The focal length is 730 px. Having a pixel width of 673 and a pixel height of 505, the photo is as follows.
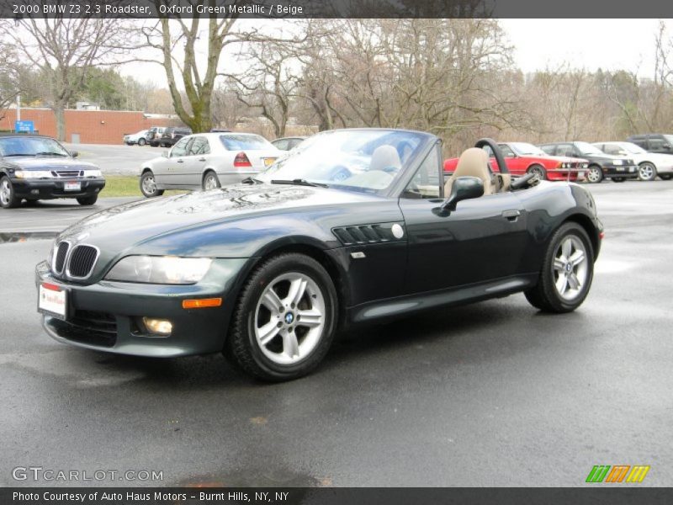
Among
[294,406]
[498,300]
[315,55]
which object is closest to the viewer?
[294,406]

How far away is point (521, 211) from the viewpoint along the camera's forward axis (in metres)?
5.57

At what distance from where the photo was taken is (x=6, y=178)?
14930mm

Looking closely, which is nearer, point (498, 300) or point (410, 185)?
point (410, 185)

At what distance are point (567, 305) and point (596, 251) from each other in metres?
0.65

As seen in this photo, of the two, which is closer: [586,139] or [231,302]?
[231,302]

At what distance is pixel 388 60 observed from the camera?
88.2 feet

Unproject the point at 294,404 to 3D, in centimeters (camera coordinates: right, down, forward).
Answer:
(-22, 80, 389)

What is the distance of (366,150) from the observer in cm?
530

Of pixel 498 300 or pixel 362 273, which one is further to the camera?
pixel 498 300

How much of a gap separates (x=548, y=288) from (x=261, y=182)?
94.9 inches

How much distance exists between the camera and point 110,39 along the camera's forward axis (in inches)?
931

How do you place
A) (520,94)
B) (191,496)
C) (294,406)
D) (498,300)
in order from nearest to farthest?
(191,496) → (294,406) → (498,300) → (520,94)

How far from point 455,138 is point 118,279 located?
2840 centimetres

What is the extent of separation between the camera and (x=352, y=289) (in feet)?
14.7

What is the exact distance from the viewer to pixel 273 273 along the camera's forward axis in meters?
4.07

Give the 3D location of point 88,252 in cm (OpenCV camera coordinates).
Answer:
(-139, 0, 411)

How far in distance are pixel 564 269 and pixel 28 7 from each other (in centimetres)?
3263

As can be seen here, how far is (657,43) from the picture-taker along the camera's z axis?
45000mm

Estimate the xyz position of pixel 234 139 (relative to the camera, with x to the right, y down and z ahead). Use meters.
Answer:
(-2.39, -2.64, 17.16)

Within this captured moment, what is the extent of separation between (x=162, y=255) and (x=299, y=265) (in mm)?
771

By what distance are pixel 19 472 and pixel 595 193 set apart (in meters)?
20.7

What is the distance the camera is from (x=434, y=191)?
5.17 m
